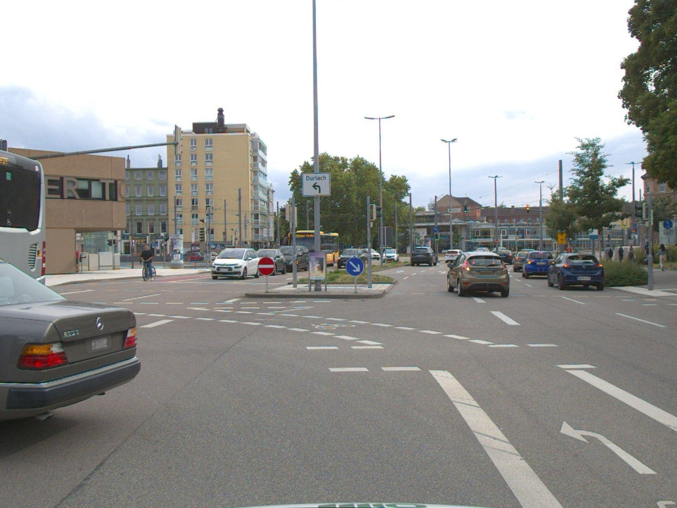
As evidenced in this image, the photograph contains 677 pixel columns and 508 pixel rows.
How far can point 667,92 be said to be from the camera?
32.1 m

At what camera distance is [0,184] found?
12.4 meters

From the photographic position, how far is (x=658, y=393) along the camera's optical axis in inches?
294

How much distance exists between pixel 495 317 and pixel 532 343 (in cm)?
411

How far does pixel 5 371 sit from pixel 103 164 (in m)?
43.9

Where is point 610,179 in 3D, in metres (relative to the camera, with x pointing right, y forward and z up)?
(13.49, 33.88, 3.51)

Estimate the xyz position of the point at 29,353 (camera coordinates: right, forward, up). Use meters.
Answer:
(-2.11, 4.67, -0.65)

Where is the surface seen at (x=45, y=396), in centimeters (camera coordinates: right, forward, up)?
(-198, 462, -92)

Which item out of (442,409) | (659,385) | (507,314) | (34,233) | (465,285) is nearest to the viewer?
(442,409)

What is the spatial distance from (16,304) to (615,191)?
33.2 meters

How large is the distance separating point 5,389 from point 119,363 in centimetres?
92

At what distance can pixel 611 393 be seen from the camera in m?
7.47

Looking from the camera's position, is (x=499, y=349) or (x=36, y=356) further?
(x=499, y=349)

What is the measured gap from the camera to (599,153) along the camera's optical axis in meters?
34.8

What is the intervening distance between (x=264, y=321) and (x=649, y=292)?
52.5 feet

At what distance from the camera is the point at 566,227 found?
4574 centimetres

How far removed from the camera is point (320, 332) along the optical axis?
12.5 metres

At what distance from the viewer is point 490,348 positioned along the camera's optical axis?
10.8m

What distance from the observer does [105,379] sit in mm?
5298

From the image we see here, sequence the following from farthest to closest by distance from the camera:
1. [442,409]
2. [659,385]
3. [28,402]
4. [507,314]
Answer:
1. [507,314]
2. [659,385]
3. [442,409]
4. [28,402]

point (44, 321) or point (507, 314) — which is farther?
point (507, 314)

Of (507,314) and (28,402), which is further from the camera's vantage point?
(507,314)

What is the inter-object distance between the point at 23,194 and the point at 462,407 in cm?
991
